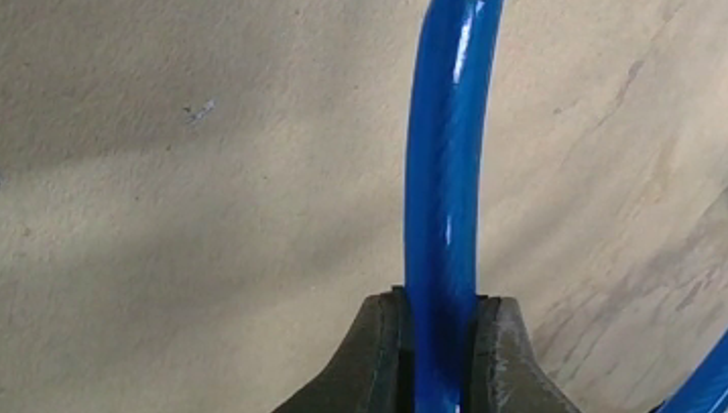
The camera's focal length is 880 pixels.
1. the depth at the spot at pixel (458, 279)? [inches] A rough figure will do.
Around 5 inches
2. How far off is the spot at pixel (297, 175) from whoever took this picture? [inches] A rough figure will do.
Around 7 inches
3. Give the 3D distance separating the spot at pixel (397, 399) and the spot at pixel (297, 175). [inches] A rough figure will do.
Around 4 inches
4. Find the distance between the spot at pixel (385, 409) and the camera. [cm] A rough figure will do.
Around 10 centimeters
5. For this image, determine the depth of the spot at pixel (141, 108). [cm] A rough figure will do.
Around 15 centimeters
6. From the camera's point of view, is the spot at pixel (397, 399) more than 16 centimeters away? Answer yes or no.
No
